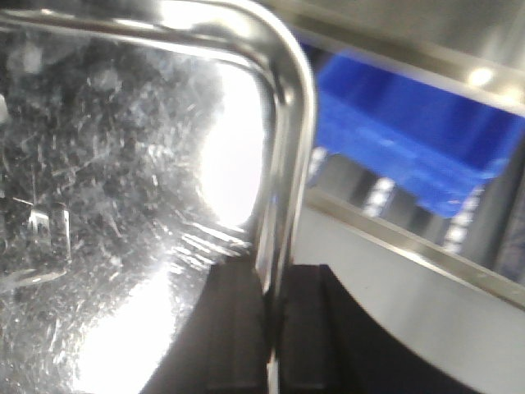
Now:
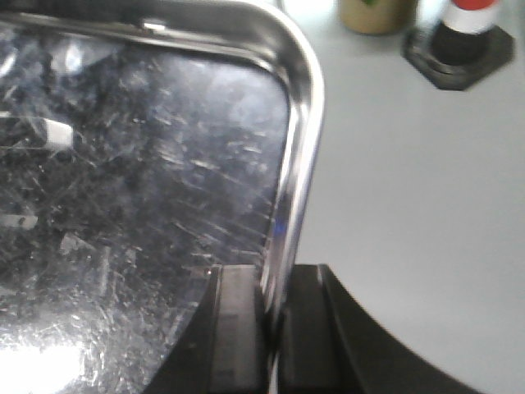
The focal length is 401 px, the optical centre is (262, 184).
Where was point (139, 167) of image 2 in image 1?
[116, 172]
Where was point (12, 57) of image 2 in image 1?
out of view
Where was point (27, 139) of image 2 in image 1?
out of view
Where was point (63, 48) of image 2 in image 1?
[19, 45]
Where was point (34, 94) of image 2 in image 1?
out of view
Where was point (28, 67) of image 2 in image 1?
out of view
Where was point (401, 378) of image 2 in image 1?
on the gripper
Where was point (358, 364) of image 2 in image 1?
on the gripper
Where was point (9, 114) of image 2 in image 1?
out of view
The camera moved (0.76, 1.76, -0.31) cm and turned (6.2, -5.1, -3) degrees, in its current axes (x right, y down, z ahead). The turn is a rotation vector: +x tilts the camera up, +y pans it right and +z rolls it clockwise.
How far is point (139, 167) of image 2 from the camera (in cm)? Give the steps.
In image 1: (116, 172)
Lens distortion: small
With the camera's turn undone = (116, 172) rotated by (-6.2, 5.1, 3) degrees = (155, 209)
Parallax in y = 209 - 167 = 42 px
Pixels from centre = 209 - 184 = 25 px
Depth = (focal length · move down - pixels from centre · move ahead) / parallax = (401 · 1.76 - 25 · (-0.31)) / 42 = (705.76 - (-7.75)) / 42 = 713.51 / 42 = 17.0 cm
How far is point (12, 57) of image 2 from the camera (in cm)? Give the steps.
In image 1: out of view, so can't triangulate
Depth by eye ≈ 18.1 cm
